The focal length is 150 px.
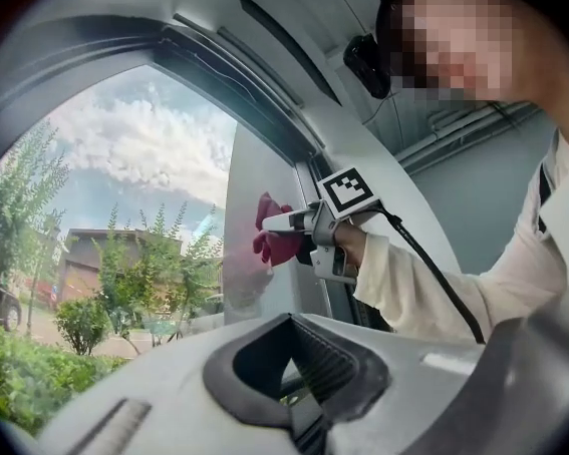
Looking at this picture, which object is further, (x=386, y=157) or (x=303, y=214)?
(x=386, y=157)

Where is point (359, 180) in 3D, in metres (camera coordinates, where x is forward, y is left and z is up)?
(0.185, -0.099, 0.063)

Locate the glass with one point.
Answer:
(146, 201)

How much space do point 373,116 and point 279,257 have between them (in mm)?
1960

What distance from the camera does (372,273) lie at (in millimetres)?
185

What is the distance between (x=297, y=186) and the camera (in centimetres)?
62.8

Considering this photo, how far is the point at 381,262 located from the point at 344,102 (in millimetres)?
1498

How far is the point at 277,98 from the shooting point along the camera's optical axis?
0.441m

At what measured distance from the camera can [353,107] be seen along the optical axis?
1109 millimetres

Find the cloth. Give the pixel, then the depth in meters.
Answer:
[274, 244], 0.241 meters

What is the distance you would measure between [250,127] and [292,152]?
0.200 metres

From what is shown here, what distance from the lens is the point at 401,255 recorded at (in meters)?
0.186

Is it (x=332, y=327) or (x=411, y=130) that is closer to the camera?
(x=332, y=327)

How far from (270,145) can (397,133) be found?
1.983 m

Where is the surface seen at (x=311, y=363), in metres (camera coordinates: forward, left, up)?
(0.075, -0.017, -0.087)

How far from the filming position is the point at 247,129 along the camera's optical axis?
503 mm

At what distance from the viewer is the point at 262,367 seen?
6.9 centimetres

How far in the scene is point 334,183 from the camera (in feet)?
0.654

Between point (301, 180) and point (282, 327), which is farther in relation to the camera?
point (301, 180)
